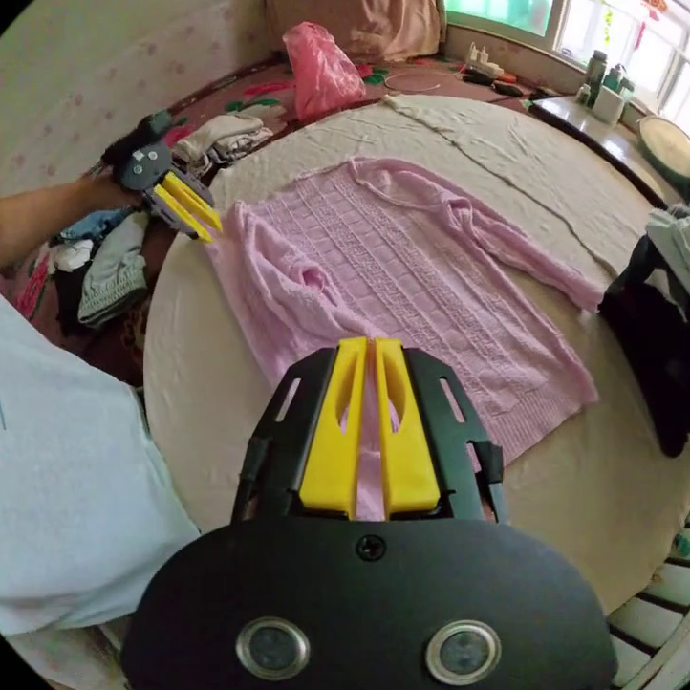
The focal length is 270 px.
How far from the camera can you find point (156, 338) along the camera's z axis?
37.5 centimetres

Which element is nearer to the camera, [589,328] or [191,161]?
[589,328]

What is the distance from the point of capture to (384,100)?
528mm

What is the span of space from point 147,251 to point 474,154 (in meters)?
0.784

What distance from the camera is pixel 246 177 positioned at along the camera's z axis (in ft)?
1.542

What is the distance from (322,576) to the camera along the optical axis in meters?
0.040

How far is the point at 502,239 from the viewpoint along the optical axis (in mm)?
338

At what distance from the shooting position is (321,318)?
0.330m

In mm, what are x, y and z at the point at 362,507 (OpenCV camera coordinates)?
(16, 173, 255)

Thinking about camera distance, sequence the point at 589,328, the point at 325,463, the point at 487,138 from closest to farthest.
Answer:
the point at 325,463 < the point at 589,328 < the point at 487,138

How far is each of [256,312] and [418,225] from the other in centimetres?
26.2

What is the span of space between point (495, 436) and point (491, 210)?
33.0 cm

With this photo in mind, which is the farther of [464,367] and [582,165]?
[582,165]

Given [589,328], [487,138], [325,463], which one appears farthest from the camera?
[487,138]

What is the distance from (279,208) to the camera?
0.417 metres

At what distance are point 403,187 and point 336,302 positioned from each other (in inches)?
9.22

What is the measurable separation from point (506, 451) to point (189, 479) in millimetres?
393

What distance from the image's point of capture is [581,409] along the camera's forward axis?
256mm

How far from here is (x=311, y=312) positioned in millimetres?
335

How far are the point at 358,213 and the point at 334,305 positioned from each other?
16.5 cm

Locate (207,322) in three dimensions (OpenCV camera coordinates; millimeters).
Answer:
(-200, -32, 365)

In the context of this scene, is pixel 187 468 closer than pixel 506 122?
Yes

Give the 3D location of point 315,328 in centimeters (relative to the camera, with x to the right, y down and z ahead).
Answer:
(-3.6, -2.1, 32.8)
